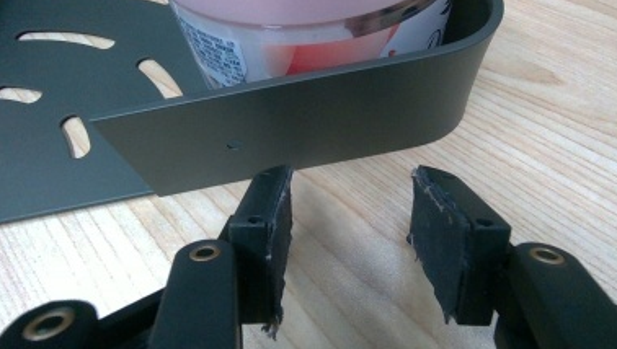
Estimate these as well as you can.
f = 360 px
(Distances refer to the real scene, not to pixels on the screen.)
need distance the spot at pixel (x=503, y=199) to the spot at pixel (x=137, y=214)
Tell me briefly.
Estimated: 0.122 metres.
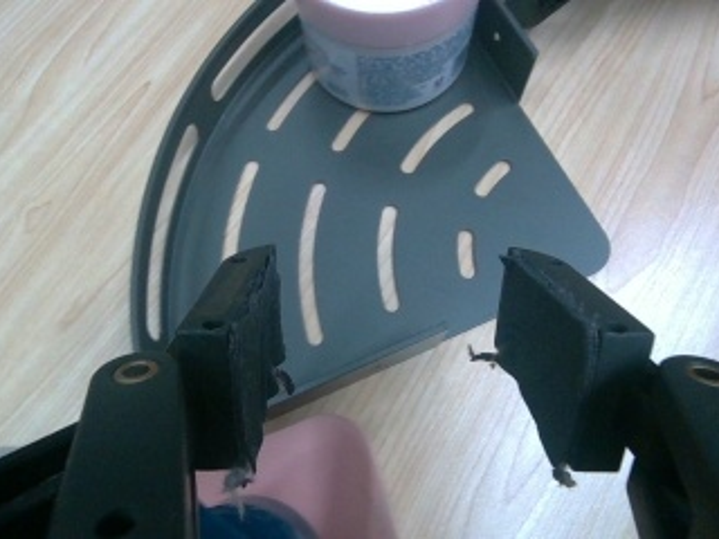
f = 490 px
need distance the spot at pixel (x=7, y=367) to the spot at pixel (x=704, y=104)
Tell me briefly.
Estimated: 0.390 metres.
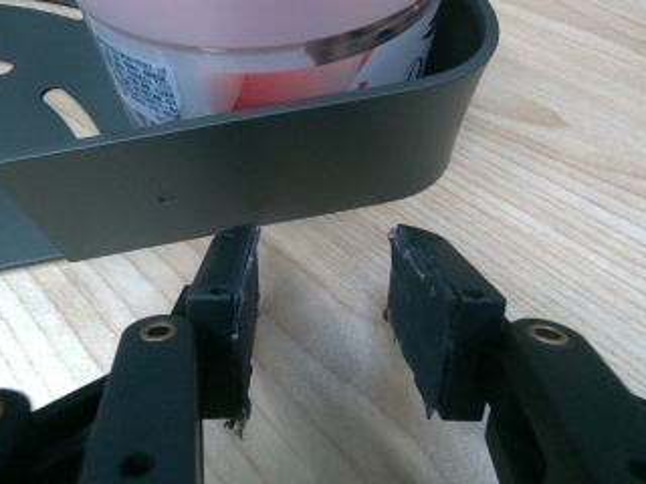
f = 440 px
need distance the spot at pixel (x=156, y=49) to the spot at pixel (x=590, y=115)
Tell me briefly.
Estimated: 0.136 metres.
